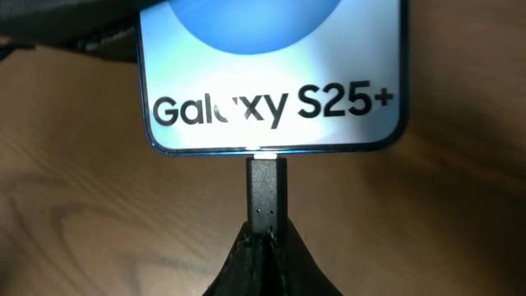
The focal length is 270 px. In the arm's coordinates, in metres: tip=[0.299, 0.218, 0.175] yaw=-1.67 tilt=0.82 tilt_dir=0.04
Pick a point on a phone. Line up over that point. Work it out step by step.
Phone: at (274, 75)
Spot straight below the gripper: (260, 244)
Error right in the image ≈ 0.010 m
Error up in the image ≈ 0.042 m
Image right, in the arm's axes = (cos(yaw), sin(yaw)) = (cos(-1.67), sin(-1.67)) = (-0.099, -0.995)
Image up, in the arm's axes = (-sin(yaw), cos(yaw)) = (0.995, -0.099)
Move = error right × image right + error up × image up = 0.010 × (-0.099, -0.995) + 0.042 × (0.995, -0.099) = (0.041, -0.014) m
New position = tip + move = (0.299, 0.218) + (0.041, -0.014) = (0.340, 0.204) m
Length of the move = √(0.041² + (-0.014)²) = 0.043 m
Lined up before the move (within 0.02 m)? 0.043 ≥ 0.02, so no
